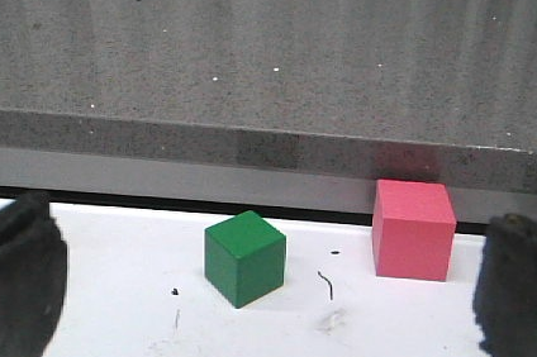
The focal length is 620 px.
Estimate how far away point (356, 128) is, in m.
0.571
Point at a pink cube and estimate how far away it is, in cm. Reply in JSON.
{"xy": [414, 218], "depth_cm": 50.6}
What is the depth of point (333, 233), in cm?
58.2
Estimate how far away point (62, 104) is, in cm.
58.7
